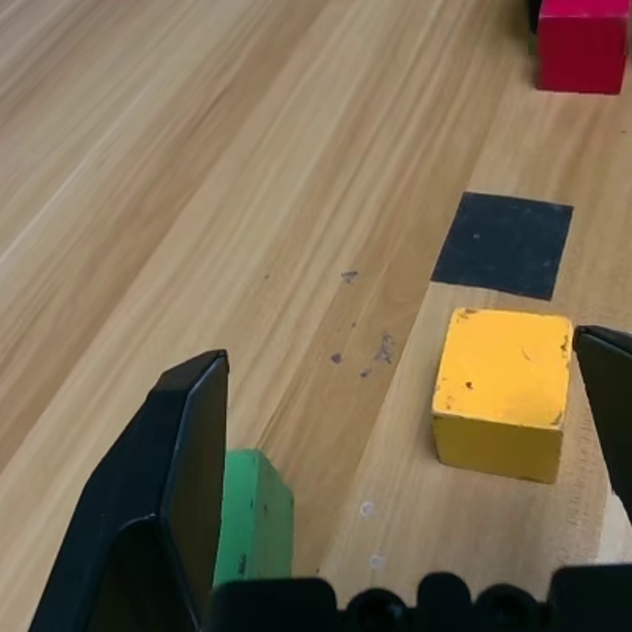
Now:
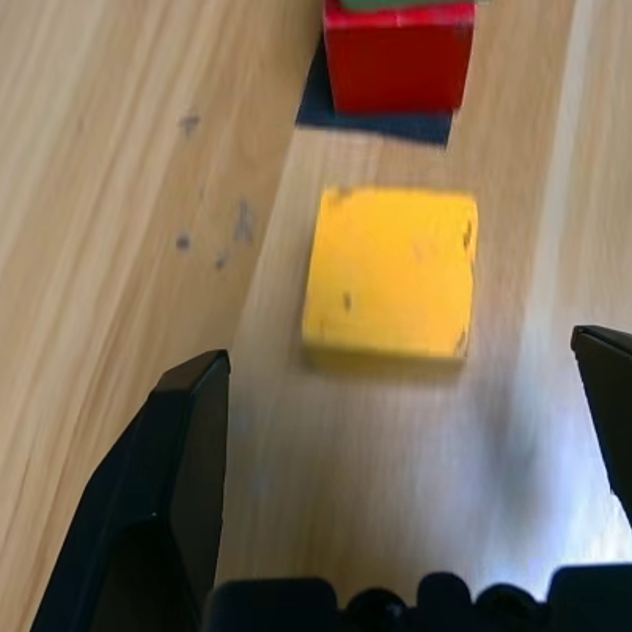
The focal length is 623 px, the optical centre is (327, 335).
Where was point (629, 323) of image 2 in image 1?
out of view
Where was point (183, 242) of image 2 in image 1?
[336, 358]
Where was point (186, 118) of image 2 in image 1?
[347, 272]
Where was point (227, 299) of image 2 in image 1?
[366, 400]
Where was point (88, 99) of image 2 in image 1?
[276, 257]
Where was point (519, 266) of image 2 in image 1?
hidden
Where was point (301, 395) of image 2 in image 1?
[422, 478]
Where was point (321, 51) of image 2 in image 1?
[453, 232]
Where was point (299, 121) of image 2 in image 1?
[433, 279]
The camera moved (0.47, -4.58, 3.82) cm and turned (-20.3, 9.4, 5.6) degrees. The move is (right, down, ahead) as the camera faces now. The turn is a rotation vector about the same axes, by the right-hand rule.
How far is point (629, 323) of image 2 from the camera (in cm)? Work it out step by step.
In image 1: out of view, so can't triangulate
Estimated depth ≈ 17.0 cm
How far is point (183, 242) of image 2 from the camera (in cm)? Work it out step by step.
In image 1: (336, 358)
Lens distortion: small
Corrected for the turn = (336, 358) rotated by (20.3, -9.4, -5.6) degrees = (221, 133)
Shift in y = 133 − 242 = -109 px
Pixels from centre = 133 − 335 = -202 px
Depth = (focal length × move down − pixels from centre × move ahead) / shift = (623 × (-4.58) − (-202) × 3.82) / (-109) = (-2853.34 − (-771.64)) / (-109) = -2081.7 / (-109) = 19.1 cm
